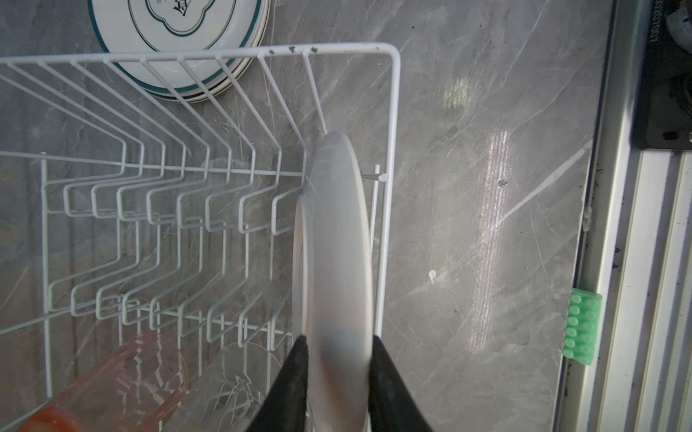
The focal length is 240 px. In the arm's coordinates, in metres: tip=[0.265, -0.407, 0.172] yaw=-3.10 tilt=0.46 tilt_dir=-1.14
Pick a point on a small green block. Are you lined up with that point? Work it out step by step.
Small green block: at (585, 302)
Spot straight below the gripper: (335, 352)
Error right in the picture: about 0.198 m
Error up in the picture: about -0.031 m, ignoring height (the point only appears above the landing spot because of the viewpoint)
Picture right, in the arm's axes = (cos(yaw), sin(yaw)) = (cos(-3.10), sin(-3.10)) = (-0.999, -0.042)
Picture up, in the arm's axes = (-sin(yaw), cos(yaw)) = (0.042, -0.999)
Move = error right * picture right + error up * picture up = 0.198 * (-0.999, -0.042) + (-0.031) * (0.042, -0.999) = (-0.199, 0.023) m
New position = tip + move = (0.265, -0.407) + (-0.199, 0.023) = (0.066, -0.384) m
Length of the move = sqrt((-0.199)^2 + 0.023^2) = 0.200 m
Lined up (within 0.02 m)? 0.200 >= 0.02, so no
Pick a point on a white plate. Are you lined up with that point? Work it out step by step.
White plate: at (135, 26)
Spot straight below the gripper: (335, 352)
Error right in the picture: about -0.221 m
Error up in the picture: about 0.218 m
Picture right, in the arm's axes = (cos(yaw), sin(yaw)) = (cos(-3.10), sin(-3.10)) = (-0.999, -0.042)
Picture up, in the arm's axes = (-sin(yaw), cos(yaw)) = (0.042, -0.999)
Move = error right * picture right + error up * picture up = -0.221 * (-0.999, -0.042) + 0.218 * (0.042, -0.999) = (0.230, -0.208) m
New position = tip + move = (0.265, -0.407) + (0.230, -0.208) = (0.495, -0.615) m
Length of the move = sqrt(0.230^2 + (-0.208)^2) = 0.310 m
Lined up (within 0.02 m)? 0.310 >= 0.02, so no
